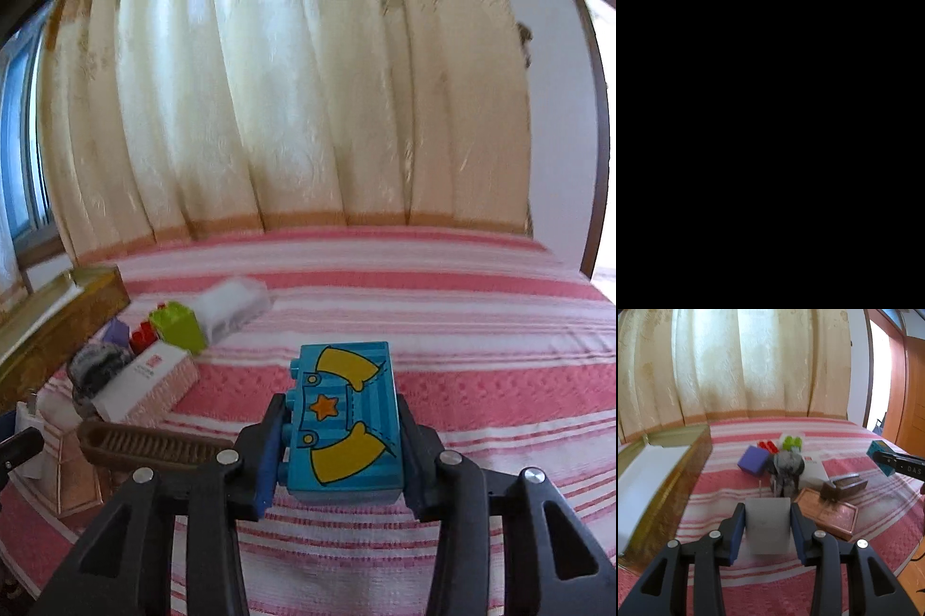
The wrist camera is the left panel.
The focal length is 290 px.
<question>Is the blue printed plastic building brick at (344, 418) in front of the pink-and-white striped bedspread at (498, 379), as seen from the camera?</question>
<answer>Yep.</answer>
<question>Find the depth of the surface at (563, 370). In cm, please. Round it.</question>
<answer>Approx. 17 cm.</answer>
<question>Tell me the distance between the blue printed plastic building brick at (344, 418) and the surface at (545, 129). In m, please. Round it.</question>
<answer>Approx. 0.66 m.</answer>
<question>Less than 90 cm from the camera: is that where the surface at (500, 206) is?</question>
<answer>Yep.</answer>
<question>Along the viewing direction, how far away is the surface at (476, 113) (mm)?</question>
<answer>Approx. 341 mm.</answer>
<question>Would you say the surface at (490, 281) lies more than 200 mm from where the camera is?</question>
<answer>Yep.</answer>
